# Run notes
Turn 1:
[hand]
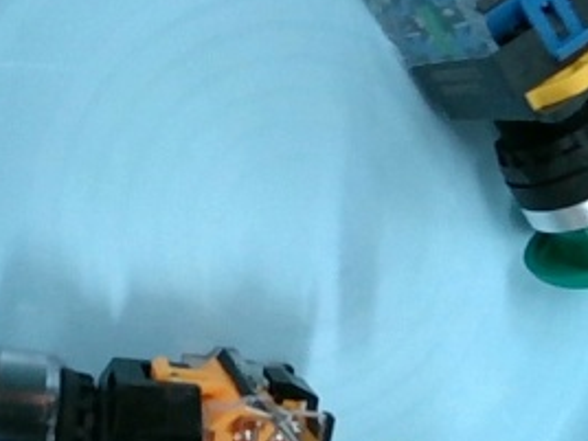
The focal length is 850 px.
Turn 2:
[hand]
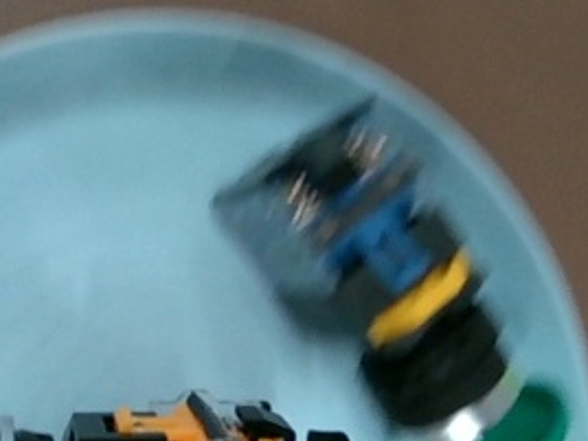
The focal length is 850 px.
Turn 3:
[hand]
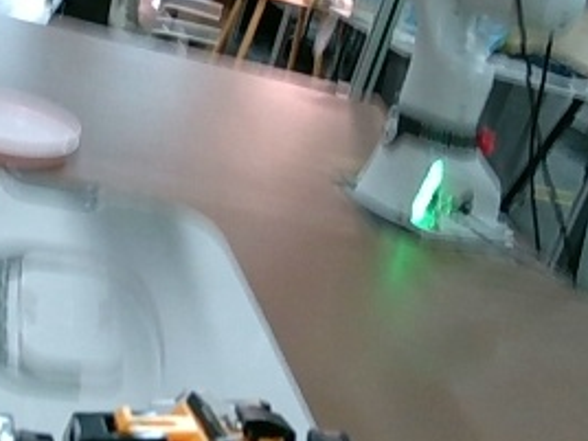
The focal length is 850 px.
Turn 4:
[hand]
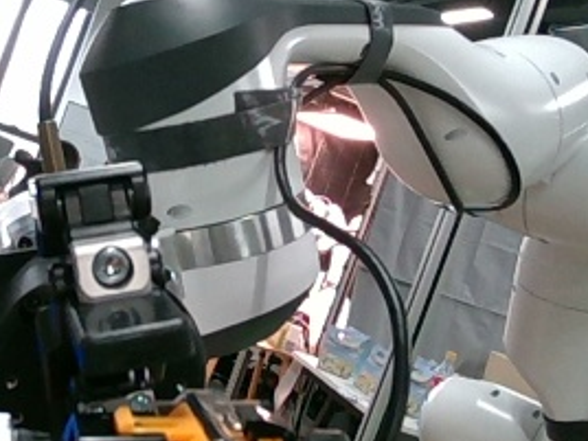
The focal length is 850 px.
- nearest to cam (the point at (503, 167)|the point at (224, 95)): The point at (224, 95).
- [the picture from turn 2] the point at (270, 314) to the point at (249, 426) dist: 4.7cm.
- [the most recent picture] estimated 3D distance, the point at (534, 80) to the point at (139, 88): 32.9cm.
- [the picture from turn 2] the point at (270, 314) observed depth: 19.5cm.
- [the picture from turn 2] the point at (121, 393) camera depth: 18.3cm.
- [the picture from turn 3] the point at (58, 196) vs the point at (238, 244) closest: The point at (58, 196).
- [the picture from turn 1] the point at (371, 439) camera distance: 20.1cm.
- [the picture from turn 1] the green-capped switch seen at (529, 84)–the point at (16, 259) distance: 10.6cm.
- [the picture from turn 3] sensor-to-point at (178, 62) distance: 175.4cm.
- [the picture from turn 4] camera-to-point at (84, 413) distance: 15.6cm.
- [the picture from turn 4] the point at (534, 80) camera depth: 61.1cm.
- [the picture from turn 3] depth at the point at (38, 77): 133.8cm.
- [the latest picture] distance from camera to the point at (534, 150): 60.8cm.
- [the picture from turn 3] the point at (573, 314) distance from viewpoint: 114.3cm.
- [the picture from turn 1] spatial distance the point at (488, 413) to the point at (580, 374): 2.3cm.
